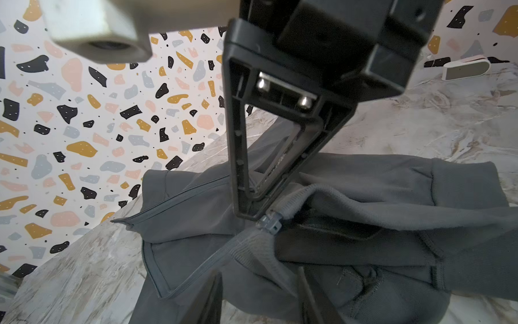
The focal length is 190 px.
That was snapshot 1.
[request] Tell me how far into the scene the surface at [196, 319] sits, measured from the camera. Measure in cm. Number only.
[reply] 6.2
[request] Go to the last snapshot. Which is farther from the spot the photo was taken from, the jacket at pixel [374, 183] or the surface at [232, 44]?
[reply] jacket at pixel [374, 183]
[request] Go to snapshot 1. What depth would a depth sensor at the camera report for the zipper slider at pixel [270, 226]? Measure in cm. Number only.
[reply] 10.6
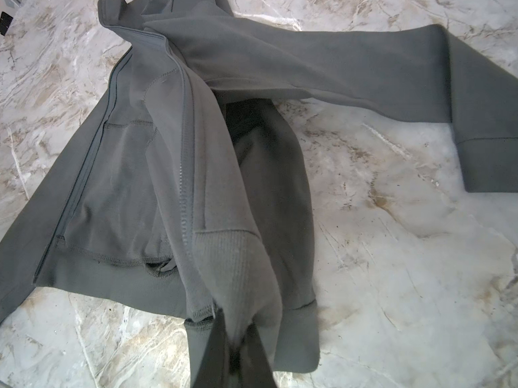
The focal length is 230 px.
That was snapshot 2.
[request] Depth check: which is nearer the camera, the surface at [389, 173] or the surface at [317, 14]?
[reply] surface at [389, 173]
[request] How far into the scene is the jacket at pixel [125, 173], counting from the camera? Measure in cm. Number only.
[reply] 32.9
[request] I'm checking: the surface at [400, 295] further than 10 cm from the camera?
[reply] Yes
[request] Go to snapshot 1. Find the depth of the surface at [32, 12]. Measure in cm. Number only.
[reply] 44.2
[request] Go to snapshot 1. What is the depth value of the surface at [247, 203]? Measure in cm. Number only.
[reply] 10.8
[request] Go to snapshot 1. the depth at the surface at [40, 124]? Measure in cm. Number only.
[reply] 48.7
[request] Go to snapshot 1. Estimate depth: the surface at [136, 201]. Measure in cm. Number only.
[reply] 58.5
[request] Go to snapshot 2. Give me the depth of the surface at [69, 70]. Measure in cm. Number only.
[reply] 41.4
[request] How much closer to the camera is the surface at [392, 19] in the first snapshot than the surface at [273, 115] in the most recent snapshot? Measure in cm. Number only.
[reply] 24.1
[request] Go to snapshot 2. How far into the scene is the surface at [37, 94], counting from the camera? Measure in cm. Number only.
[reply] 40.9
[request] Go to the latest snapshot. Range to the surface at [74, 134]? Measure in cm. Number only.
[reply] 36.5
